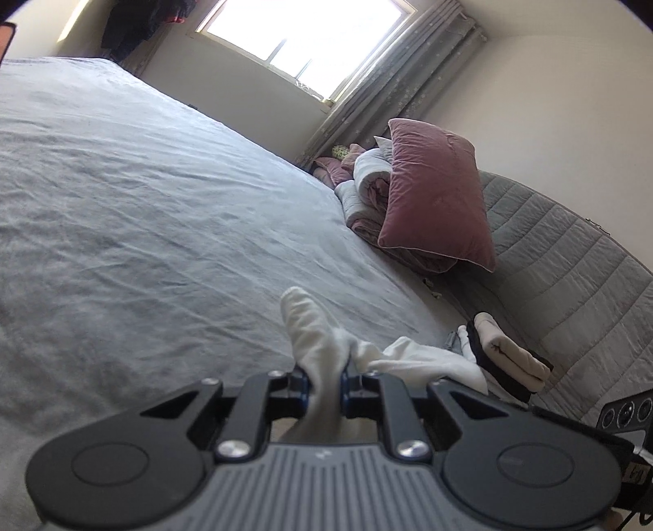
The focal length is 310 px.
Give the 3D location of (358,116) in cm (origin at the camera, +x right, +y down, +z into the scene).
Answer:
(28.8, -140.2, 220.6)

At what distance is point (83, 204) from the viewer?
0.886 ft

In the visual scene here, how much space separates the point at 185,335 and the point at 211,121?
53.45 inches

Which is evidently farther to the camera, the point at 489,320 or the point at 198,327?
the point at 489,320

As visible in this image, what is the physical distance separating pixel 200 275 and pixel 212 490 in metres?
0.318

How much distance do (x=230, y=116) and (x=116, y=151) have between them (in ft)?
6.909

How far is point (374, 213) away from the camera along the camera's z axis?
3.617ft

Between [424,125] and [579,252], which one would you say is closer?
[579,252]

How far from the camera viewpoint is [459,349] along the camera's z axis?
0.641 metres

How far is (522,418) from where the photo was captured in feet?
0.202

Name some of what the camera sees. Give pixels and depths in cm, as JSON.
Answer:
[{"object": "pink velvet pillow", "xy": [433, 192], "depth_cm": 93.5}, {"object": "wide grey bed sheet", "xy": [172, 213], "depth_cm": 39.4}]

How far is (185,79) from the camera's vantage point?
1.871m

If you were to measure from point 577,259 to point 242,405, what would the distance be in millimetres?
1228

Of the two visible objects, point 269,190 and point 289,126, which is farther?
point 289,126

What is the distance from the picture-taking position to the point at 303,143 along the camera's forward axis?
7.778ft

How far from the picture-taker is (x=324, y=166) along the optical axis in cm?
217.1

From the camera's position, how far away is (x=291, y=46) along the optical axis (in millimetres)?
2009

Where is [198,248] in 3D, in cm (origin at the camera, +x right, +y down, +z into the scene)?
(-16.5, -5.2, 37.6)
